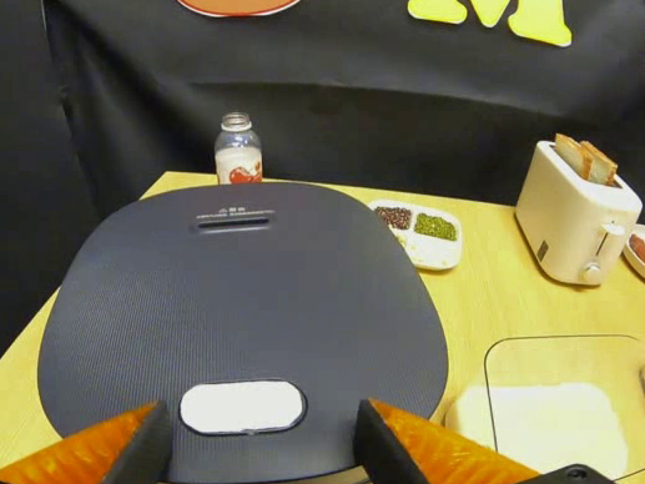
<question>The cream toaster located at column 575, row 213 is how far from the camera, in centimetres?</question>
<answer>44</answer>
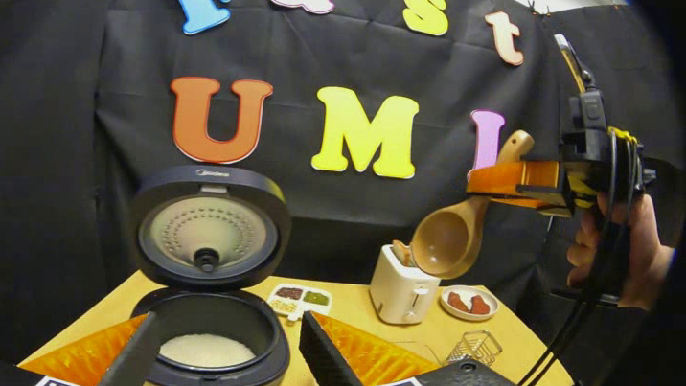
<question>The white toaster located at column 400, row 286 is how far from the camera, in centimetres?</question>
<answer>66</answer>
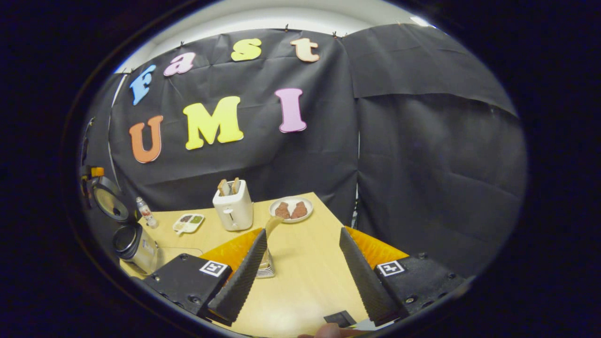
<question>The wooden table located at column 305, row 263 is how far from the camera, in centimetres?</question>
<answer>37</answer>
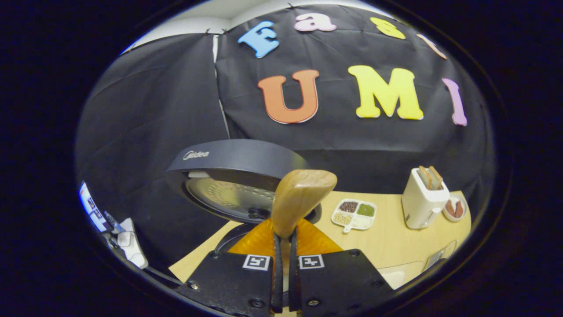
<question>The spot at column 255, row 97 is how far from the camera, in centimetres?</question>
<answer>64</answer>
